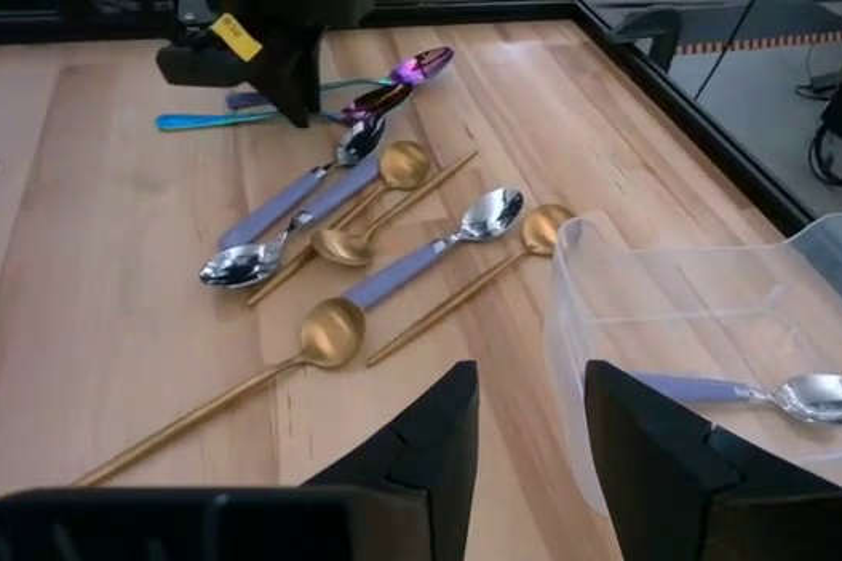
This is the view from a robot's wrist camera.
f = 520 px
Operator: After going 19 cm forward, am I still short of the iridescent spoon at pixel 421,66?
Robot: yes
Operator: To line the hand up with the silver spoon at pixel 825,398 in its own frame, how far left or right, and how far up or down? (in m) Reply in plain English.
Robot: To line the gripper up with the silver spoon at pixel 825,398 in its own frame, it should move 0.175 m right and 0.101 m down.
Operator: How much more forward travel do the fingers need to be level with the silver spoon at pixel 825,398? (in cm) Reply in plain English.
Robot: The forward offset of the silver spoon at pixel 825,398 from the gripper's fingertips along the tool axis is 15.0 cm.
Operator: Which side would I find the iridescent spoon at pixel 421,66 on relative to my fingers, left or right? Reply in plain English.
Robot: Aligning the TCP with the iridescent spoon at pixel 421,66 requires a shift to the left.
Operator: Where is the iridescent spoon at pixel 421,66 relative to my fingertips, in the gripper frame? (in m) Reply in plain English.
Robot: Measured from the fingertips in the gripper's own frame, the iridescent spoon at pixel 421,66 lies 0.074 m left, 0.081 m up and 0.408 m forward.
